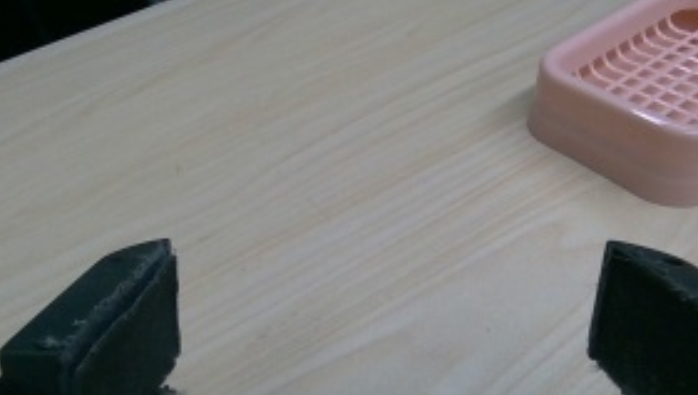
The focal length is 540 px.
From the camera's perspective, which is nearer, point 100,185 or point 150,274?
point 150,274

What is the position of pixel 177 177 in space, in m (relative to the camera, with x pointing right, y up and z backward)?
(-0.083, 0.009, -0.262)

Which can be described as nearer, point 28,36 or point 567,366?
point 567,366

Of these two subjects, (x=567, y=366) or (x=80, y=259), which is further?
(x=80, y=259)

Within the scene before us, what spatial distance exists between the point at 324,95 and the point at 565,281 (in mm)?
162

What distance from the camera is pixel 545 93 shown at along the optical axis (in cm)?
23.8

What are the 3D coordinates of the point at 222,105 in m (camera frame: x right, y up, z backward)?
(-0.070, 0.051, -0.302)

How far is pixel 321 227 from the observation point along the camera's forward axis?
8.94 inches

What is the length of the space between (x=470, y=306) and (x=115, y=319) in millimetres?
144

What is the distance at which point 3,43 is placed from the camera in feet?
3.417

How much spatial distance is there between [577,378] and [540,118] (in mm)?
121

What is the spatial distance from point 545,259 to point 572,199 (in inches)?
1.38

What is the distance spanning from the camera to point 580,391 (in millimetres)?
165

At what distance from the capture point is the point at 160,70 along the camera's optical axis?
33.6 centimetres

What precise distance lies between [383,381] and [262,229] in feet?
0.287

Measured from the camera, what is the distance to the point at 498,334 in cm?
18.3

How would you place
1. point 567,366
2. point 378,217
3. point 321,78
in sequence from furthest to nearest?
point 321,78 → point 378,217 → point 567,366

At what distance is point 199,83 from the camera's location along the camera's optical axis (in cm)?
32.1

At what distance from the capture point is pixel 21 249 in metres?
0.238

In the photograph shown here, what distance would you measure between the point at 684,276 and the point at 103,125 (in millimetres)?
295

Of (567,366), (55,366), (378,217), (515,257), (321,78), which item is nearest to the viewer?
(55,366)

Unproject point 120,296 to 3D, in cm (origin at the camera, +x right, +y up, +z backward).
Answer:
(-3.2, -1.4, -7.4)

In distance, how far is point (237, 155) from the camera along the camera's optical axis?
0.268 metres
